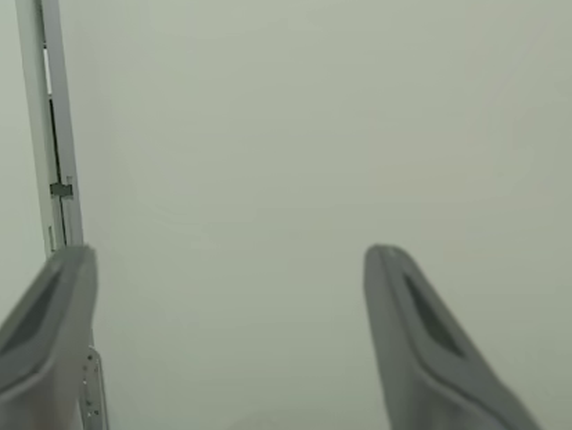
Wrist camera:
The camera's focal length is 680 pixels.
Q: distance camera the spot at pixel (485,200)
A: That's 81.5 centimeters.
Q: which one closer to camera, the spot at pixel (38,416) or the spot at pixel (346,365)?
A: Closer: the spot at pixel (38,416)
Q: Guess how far the spot at pixel (183,50) is from the lens.
A: The depth is 86.1 centimeters.
Q: the depth at the spot at pixel (119,267)?
A: Depth: 96.3 centimeters.
Q: Tell me how far into the scene the spot at pixel (56,383) sits, measured from the camera.
A: It's roughly 8.1 centimeters from the lens.
Q: Where along the depth axis is the spot at pixel (557,72), counting from the camera?
A: It's roughly 76.4 centimeters from the lens.
